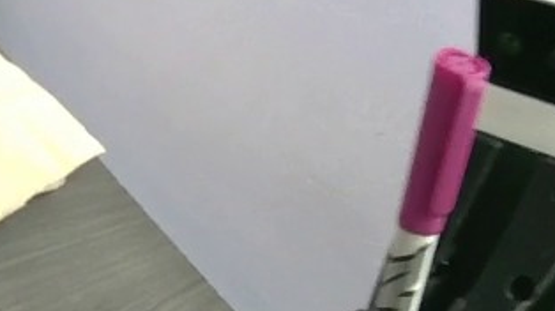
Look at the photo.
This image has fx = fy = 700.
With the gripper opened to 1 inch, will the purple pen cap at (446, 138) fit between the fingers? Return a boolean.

True

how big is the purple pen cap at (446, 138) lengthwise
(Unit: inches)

1.6 inches.

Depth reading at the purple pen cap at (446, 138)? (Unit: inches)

6.0 inches.

